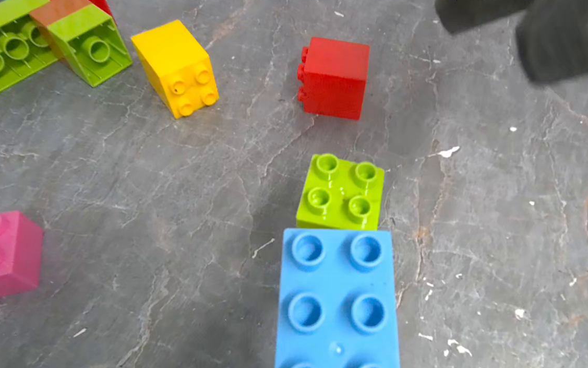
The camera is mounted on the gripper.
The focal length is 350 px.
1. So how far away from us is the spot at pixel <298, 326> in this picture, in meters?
about 0.086 m
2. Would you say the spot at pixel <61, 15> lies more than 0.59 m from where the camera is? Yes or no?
no
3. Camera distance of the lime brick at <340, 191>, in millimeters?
about 142 mm
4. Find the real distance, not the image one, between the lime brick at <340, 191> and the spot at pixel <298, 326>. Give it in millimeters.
about 67 mm
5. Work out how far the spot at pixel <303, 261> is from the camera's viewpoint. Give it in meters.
about 0.093 m
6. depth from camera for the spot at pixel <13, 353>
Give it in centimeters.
about 16.9 cm
